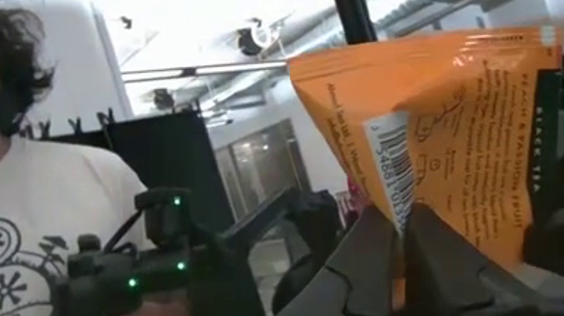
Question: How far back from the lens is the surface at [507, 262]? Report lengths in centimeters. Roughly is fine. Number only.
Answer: 12

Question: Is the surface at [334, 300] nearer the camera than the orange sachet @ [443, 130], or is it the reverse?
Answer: surface at [334, 300]

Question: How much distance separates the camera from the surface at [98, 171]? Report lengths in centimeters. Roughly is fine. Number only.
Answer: 71

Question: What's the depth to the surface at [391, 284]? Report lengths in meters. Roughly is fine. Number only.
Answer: 0.07

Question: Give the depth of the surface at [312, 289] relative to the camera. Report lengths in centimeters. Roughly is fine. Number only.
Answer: 7

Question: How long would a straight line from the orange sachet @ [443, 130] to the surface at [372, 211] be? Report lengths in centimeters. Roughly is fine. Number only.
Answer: 3

